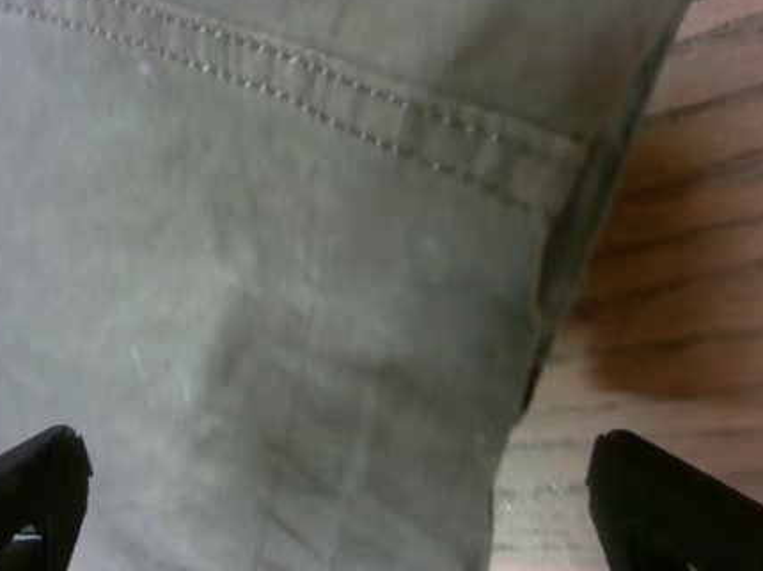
Straight-line range from the fingertips to the grey fabric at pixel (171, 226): 0.071 meters.
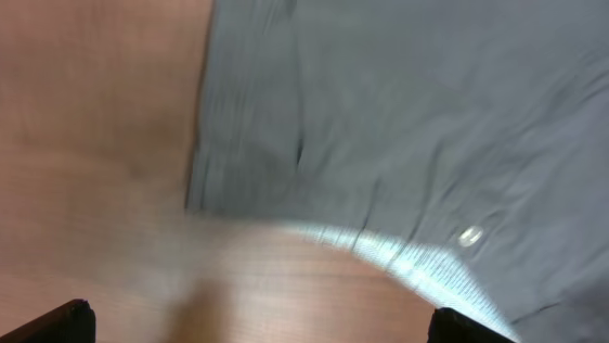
Straight-line range from the fingertips to the grey fabric at pixel (405, 114): 0.251 meters.
